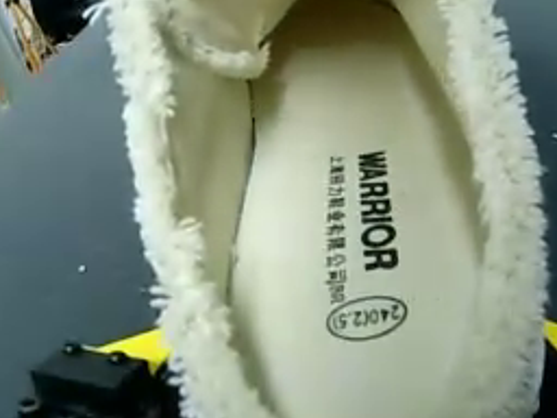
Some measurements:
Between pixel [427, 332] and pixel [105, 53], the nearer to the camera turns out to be pixel [427, 332].
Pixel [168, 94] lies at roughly 0.093 meters from the camera.
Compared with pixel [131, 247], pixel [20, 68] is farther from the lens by 1.492 meters.
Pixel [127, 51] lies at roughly 0.093 meters from the camera.
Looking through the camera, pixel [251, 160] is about 0.141 meters away.
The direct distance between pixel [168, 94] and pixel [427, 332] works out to 0.071 meters.
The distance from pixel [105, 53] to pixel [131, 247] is 0.253 meters.
